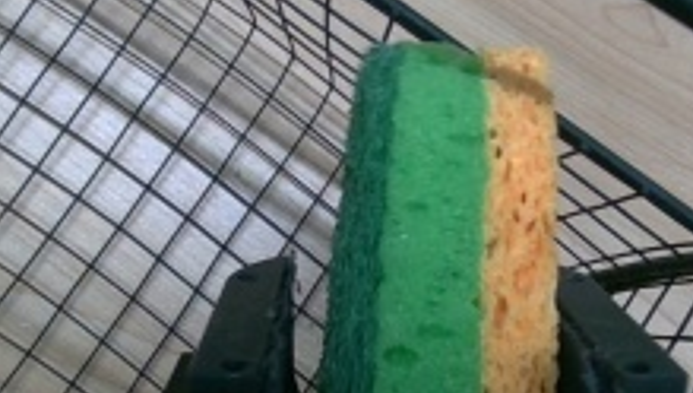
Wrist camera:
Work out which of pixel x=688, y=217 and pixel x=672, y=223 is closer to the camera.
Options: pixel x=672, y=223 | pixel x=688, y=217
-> pixel x=688, y=217
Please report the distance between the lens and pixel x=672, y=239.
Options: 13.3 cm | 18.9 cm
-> 18.9 cm
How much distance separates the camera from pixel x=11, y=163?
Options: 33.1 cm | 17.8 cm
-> 17.8 cm
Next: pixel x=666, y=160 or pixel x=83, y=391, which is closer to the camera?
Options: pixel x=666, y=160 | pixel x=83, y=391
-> pixel x=83, y=391
